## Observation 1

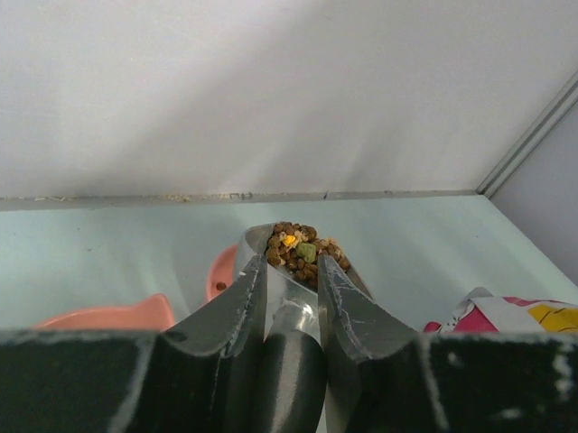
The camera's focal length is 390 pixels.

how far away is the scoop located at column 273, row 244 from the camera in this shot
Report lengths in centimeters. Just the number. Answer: 26.0
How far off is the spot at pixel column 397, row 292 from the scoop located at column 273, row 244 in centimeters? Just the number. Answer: 26.8
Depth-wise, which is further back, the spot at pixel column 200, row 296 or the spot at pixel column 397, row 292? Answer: spot at pixel column 397, row 292
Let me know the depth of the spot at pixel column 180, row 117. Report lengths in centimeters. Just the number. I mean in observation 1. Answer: 39.9
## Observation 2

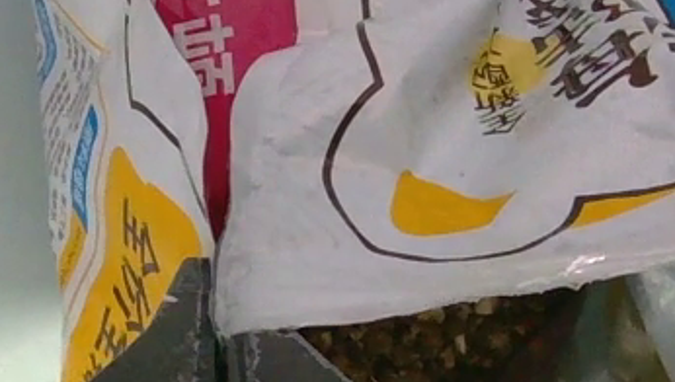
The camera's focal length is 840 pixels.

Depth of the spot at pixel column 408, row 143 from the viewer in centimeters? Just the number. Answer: 17.2
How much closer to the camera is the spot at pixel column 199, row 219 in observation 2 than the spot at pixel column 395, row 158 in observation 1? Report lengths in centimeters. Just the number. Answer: 45.5
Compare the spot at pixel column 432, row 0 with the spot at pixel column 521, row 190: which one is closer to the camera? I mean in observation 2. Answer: spot at pixel column 521, row 190
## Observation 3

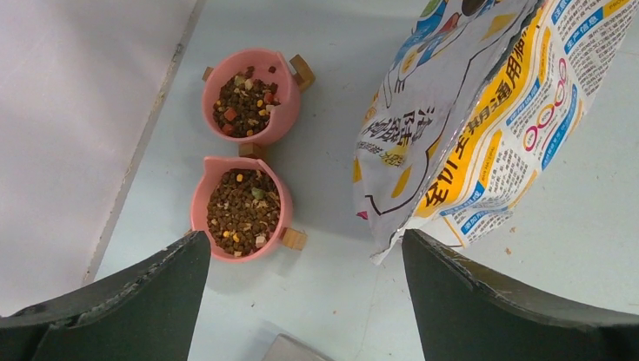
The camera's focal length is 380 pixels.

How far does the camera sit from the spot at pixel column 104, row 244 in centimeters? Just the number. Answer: 56.1
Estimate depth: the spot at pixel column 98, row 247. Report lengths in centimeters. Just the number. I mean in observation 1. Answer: 37.0
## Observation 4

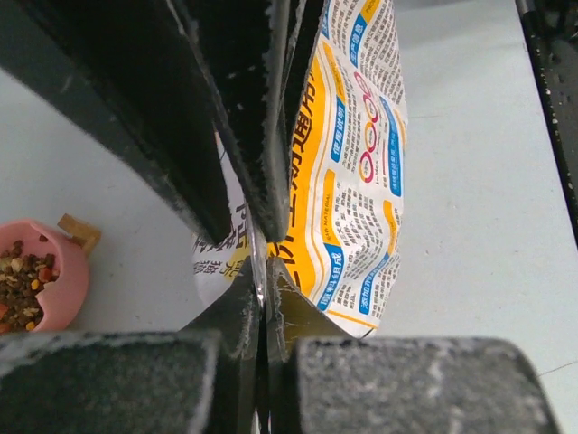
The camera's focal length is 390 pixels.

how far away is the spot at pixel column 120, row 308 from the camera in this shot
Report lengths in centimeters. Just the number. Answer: 40.3
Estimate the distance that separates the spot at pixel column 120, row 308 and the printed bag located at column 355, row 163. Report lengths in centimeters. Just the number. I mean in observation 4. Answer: 31.1
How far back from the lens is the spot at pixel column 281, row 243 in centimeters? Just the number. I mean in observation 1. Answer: 26.4
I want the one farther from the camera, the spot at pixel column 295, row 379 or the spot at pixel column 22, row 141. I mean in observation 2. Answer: spot at pixel column 22, row 141
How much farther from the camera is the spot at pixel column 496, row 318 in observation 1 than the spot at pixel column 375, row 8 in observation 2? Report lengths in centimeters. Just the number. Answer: 13.6
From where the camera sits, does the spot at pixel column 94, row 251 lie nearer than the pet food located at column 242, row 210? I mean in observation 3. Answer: No.
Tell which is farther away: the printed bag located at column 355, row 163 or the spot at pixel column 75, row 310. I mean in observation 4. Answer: spot at pixel column 75, row 310
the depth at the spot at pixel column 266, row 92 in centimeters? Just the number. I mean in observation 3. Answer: 49.3
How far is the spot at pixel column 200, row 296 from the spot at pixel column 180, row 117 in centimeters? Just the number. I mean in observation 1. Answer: 18.1
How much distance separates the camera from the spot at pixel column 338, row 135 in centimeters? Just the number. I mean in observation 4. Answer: 20.5
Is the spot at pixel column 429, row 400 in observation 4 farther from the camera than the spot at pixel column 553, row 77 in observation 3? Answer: No.
